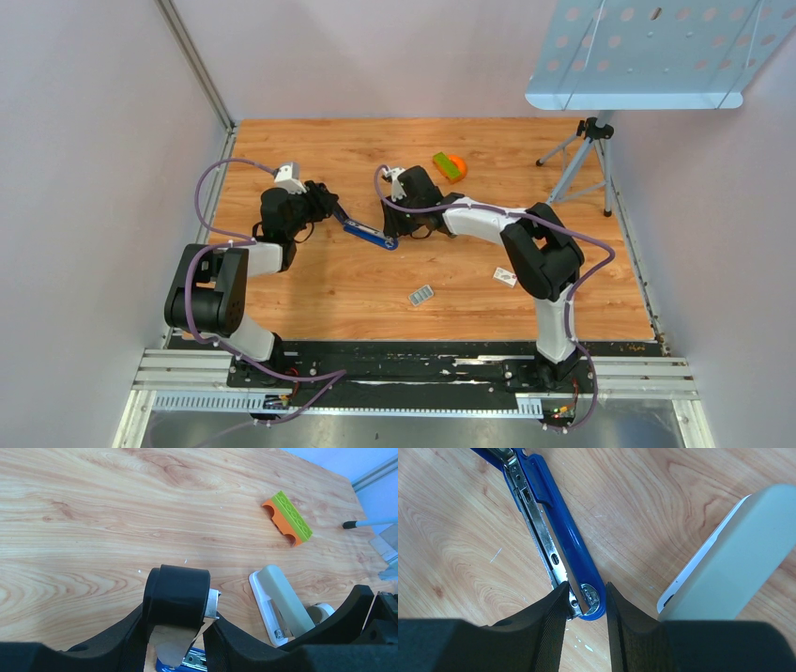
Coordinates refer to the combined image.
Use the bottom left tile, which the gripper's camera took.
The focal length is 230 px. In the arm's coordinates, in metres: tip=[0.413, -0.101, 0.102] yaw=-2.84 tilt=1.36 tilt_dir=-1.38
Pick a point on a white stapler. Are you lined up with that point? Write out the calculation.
White stapler: pixel (279, 602)
Spot straight below the gripper: (132, 633)
Gap right in the image ≈ 0.175 m
Gap up in the image ≈ 0.054 m
Image right, in the arm's axes = (cos(yaw), sin(yaw)) = (cos(-2.84), sin(-2.84)) = (-0.955, -0.297)
Image up, in the arm's axes = (-sin(yaw), cos(yaw)) = (0.297, -0.955)
Move = gap right × image right + gap up × image up = 0.175 × (-0.955, -0.297) + 0.054 × (0.297, -0.955) = (-0.151, -0.104) m
Goal = tip + move = (0.413, -0.101) + (-0.151, -0.104) = (0.262, -0.205) m
Distance to move = √((-0.151)² + (-0.104)²) = 0.183 m
Lined up (within 0.02 m)? 0.183 ≥ 0.02, so no
